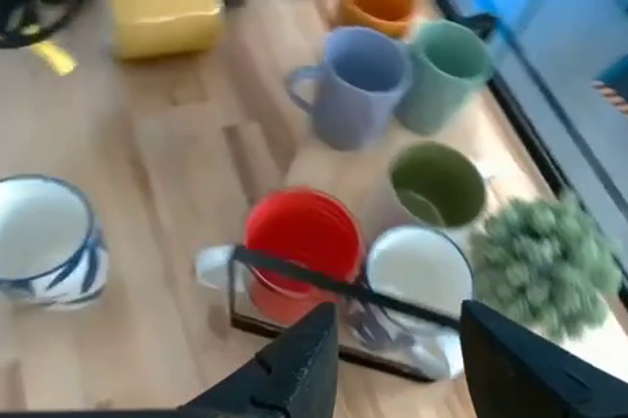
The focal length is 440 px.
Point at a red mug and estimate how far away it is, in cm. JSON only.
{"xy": [302, 225], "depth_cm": 34.2}
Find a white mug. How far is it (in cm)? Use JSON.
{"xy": [416, 268], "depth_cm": 32.8}
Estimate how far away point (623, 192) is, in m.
1.946
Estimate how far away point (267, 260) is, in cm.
26.1
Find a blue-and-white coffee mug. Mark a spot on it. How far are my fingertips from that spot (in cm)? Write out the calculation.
Where the fingertips would meet: pixel (405, 318), depth ≈ 10.9 cm
Blue-and-white coffee mug: pixel (22, 250), depth ≈ 31.1 cm
Forward = object depth − fingertip depth = 31.1 − 10.9 = 20.2 cm
Right of the fingertips ≈ -25.5 cm
Down from the fingertips ≈ -1.3 cm
Straight-line distance = √(forward² + right² + down²) = √(20.2² + (-25.5)² + (-1.3)²) = 32.6 cm
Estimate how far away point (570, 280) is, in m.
0.387
